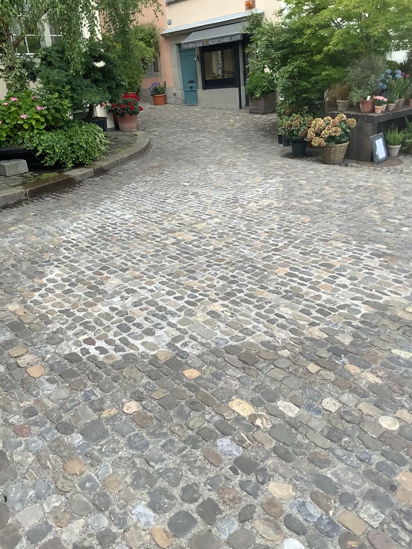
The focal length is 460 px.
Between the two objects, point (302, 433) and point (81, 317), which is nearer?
point (302, 433)

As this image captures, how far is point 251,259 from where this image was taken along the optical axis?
13.0 feet

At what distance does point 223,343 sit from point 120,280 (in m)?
1.24

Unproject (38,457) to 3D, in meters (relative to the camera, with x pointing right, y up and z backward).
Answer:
(-0.72, -0.81, -1.96)

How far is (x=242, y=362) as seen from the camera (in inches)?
101

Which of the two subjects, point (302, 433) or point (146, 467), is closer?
point (146, 467)

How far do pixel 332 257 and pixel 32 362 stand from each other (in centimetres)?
255

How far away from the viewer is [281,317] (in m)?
3.02

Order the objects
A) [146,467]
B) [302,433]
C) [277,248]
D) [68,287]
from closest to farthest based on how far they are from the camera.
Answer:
[146,467] → [302,433] → [68,287] → [277,248]

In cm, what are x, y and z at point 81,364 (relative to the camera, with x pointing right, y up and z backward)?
(-70, -55, -259)

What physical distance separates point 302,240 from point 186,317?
1770 millimetres

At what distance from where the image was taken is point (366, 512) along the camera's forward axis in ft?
5.50

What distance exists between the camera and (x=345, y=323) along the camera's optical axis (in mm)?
2914

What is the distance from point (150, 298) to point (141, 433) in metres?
1.39

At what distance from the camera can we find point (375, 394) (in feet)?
7.48

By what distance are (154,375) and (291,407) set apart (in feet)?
2.47

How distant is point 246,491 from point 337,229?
3.32 meters

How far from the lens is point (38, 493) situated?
5.88ft

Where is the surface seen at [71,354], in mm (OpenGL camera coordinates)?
(-793, -505, -2699)

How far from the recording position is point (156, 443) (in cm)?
202

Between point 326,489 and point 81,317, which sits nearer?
point 326,489

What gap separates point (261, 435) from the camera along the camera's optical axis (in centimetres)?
205

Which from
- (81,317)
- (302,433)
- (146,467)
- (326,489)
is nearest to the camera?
(326,489)
